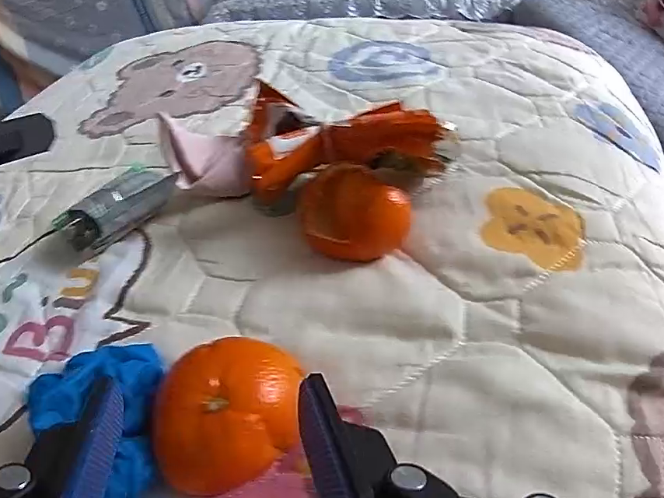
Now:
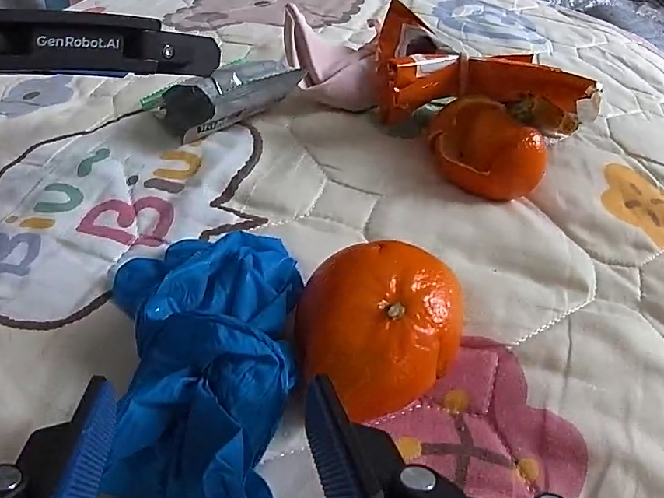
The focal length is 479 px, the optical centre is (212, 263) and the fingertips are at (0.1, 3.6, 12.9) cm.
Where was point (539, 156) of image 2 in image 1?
[400, 210]
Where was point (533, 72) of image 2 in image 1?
[387, 127]
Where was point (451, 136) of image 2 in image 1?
[319, 207]
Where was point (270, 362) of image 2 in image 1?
[123, 458]
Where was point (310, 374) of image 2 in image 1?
[160, 463]
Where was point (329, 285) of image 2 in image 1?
[169, 388]
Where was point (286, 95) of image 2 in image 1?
[167, 200]
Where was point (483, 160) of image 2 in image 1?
[345, 227]
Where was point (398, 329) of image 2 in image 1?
[221, 420]
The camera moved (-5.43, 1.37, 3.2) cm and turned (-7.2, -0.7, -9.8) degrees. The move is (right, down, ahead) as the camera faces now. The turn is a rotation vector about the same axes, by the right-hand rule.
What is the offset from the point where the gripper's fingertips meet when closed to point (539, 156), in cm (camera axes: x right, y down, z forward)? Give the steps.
Same point in image 1: (400, 210)
Lens distortion: too large to triangulate
Estimated depth ~ 18.0 cm
Right of the camera ~ 15.2 cm
Down from the camera ~ -5.0 cm
Offset = (right, down, depth) - fingertips = (15.2, -5.0, 18.0) - (0.1, 3.6, 12.9) = (15.1, -8.6, 5.1) cm
If I closed now, would that point be between the fingertips? no
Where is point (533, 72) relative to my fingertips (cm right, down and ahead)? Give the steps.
Same point in image 1: (387, 127)
Lens distortion: too large to triangulate
Estimated depth ~ 18.1 cm
Right of the camera ~ 15.7 cm
Down from the camera ~ -9.3 cm
Offset = (right, down, depth) - fingertips = (15.7, -9.3, 18.1) - (0.1, 3.6, 12.9) = (15.6, -12.9, 5.2) cm
If I closed now, would that point be between the fingertips? no
